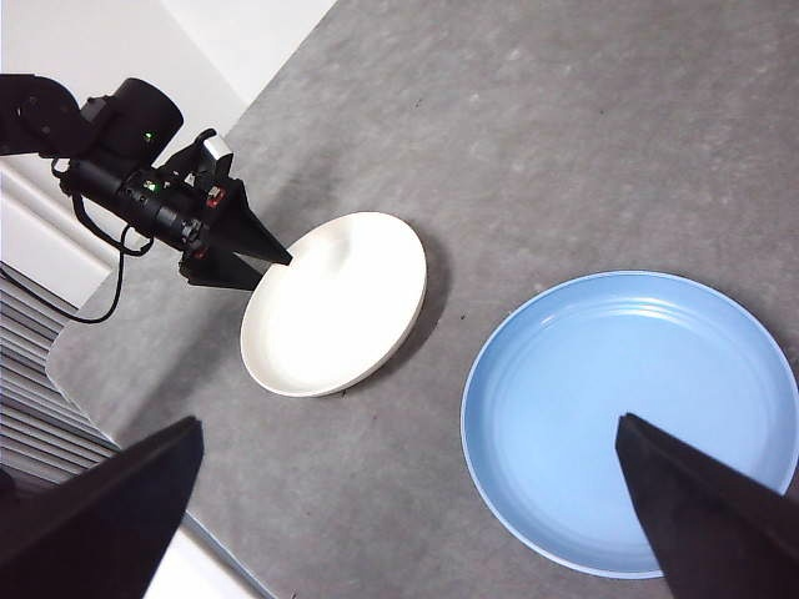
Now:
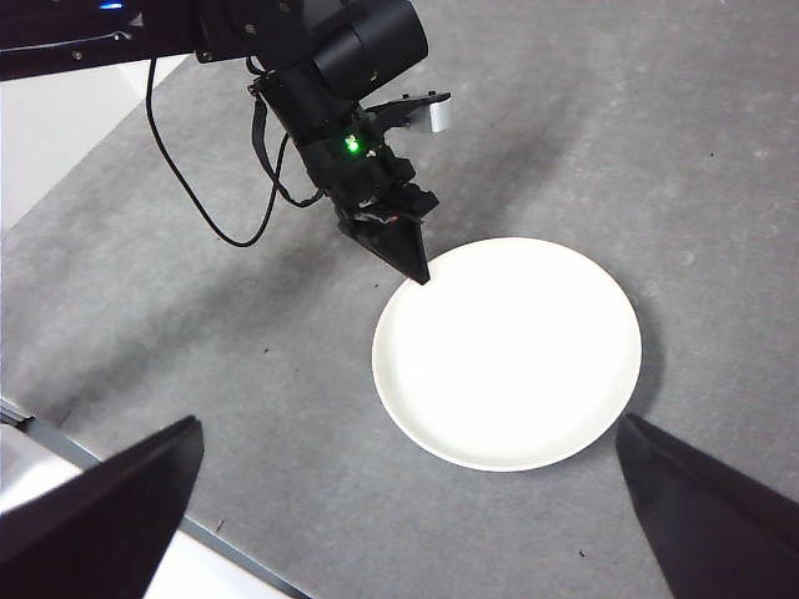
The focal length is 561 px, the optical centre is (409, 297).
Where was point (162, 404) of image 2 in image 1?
[241, 451]
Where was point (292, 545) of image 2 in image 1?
out of view
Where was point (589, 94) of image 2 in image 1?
[729, 60]
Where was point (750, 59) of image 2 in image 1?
out of view
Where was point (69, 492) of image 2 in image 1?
on the gripper
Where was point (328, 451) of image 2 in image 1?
[406, 521]
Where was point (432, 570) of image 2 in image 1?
out of view
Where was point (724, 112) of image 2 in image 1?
out of view
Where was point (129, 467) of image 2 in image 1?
on the gripper
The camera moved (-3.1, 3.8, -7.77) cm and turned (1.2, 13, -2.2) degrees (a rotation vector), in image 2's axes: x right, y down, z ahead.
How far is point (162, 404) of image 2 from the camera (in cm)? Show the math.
In image 1: (241, 451)
Lens distortion: small
Without the rotation = (241, 451) rotated by (-1.2, -13, 2.2) degrees = (81, 471)
Shift in x = 81 - 162 = -81 px
Pixels from centre = 81 - 409 = -328 px
Depth = (focal length * move right - pixels from centre * move ahead) / shift = (561 * (-3.1) - (-328) * (-7.77)) / (-81) = (-1739.1 - 2548.56) / (-81) = -4287.66 / (-81) = 52.9 cm
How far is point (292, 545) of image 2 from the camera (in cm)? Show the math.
In image 1: out of view, so can't triangulate
Estimated depth ~ 42.3 cm
